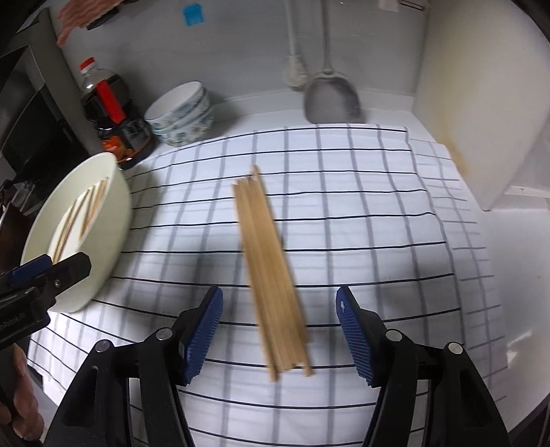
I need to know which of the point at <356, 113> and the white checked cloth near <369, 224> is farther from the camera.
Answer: point at <356, 113>
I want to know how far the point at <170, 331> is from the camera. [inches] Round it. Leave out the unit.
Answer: 3
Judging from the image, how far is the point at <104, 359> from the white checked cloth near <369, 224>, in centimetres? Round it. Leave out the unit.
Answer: 25
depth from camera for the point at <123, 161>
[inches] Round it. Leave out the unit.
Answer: 14
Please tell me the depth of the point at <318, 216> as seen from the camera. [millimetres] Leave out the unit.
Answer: 251
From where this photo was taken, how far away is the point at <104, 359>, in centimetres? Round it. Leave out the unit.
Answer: 5
